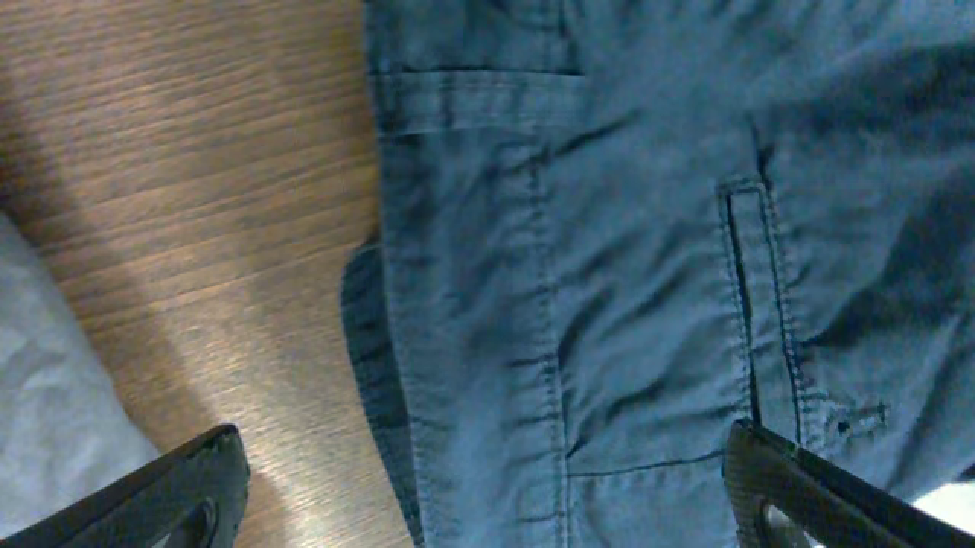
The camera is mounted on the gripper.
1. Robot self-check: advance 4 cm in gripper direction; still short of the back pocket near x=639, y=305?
yes
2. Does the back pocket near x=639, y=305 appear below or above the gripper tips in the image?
The back pocket near x=639, y=305 appears above the gripper tips in the image.
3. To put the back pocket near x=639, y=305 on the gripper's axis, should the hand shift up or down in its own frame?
You'd move down.
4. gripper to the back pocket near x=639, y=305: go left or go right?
Right, as far as I can tell.
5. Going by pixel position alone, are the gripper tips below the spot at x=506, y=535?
No.
